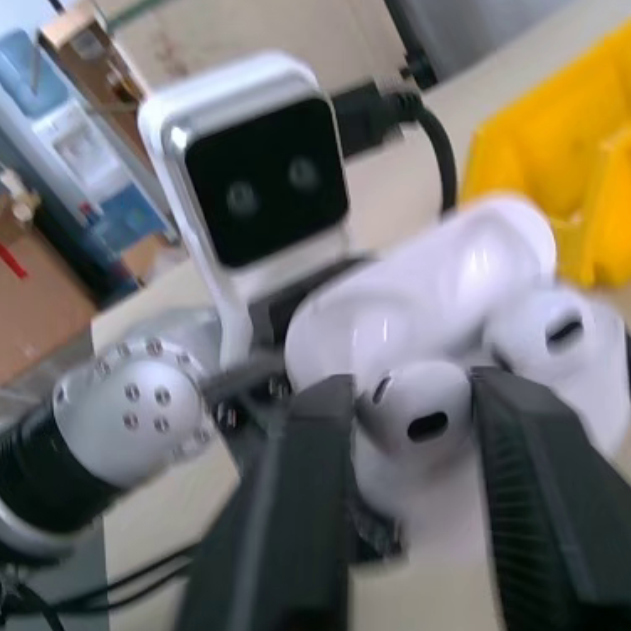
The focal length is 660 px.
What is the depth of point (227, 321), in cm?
19.3
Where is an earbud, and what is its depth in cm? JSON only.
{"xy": [541, 334], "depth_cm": 11.2}
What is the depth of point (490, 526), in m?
0.082
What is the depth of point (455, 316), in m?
0.117
